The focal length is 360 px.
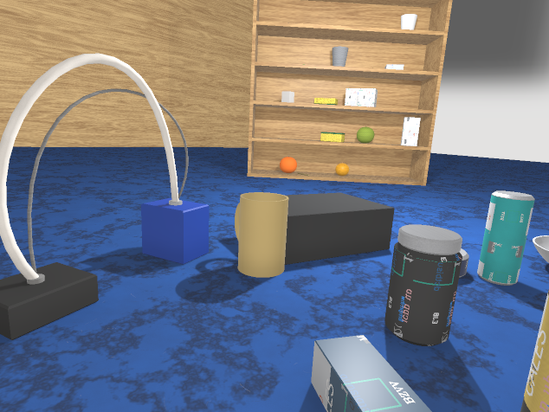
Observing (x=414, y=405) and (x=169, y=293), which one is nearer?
(x=414, y=405)

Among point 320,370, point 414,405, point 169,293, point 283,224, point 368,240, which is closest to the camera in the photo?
point 414,405

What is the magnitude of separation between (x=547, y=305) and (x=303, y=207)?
16.16 inches

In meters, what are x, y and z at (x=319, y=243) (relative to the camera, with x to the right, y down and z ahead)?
(0.073, 0.062, 0.580)

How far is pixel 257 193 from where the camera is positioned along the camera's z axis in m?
0.547

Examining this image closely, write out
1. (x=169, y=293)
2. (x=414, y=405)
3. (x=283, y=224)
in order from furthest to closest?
(x=283, y=224) > (x=169, y=293) > (x=414, y=405)

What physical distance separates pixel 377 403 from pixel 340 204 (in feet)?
1.454

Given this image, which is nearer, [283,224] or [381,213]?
[283,224]

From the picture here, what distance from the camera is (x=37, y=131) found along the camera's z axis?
2461 millimetres

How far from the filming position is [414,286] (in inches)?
13.68

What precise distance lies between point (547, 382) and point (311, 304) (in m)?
0.253

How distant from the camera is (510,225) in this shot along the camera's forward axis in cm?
50.2

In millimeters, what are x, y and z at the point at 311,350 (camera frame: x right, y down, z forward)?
(36, 140, 344)

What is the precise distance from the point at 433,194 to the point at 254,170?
766 millimetres

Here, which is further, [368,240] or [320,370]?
[368,240]

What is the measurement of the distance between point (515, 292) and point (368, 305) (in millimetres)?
233

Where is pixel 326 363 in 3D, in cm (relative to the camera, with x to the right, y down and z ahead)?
(4.0, 11.9, 26.8)

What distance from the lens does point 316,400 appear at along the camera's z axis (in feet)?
0.921

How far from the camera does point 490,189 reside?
5.013ft

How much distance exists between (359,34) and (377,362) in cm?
149.2

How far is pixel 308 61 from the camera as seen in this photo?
160.6 centimetres

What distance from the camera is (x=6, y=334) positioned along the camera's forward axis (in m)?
0.336

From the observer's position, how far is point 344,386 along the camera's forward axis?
24.1cm
